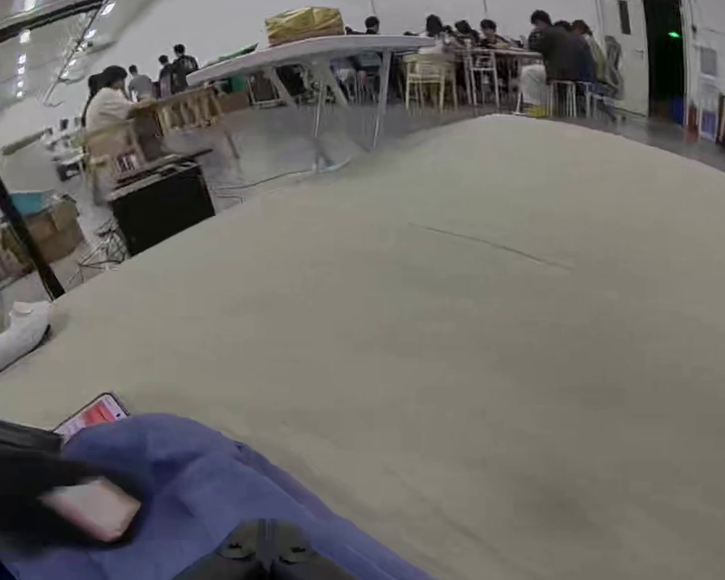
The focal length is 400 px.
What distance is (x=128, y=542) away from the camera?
0.513ft

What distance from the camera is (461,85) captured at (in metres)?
5.033

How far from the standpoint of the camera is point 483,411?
0.239m

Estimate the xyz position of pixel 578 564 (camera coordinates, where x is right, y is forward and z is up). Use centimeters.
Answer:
(11.5, 14.9, -12.3)

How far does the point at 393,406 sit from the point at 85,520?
0.195 meters

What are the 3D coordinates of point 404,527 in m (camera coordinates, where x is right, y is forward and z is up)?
(0.026, 0.177, -0.116)

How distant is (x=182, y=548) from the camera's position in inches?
6.28

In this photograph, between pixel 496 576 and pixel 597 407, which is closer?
pixel 496 576

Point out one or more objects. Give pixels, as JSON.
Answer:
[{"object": "shirt", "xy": [190, 478]}]

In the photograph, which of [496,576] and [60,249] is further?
[60,249]

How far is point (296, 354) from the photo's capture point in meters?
0.297

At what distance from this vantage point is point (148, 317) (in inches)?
14.56

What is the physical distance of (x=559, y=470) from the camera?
0.644 ft

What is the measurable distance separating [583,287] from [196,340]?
35.7 cm

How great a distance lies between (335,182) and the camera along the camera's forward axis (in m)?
0.676

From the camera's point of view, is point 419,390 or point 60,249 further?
point 60,249

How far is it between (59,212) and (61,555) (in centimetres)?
272.6

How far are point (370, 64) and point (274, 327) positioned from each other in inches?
227.63
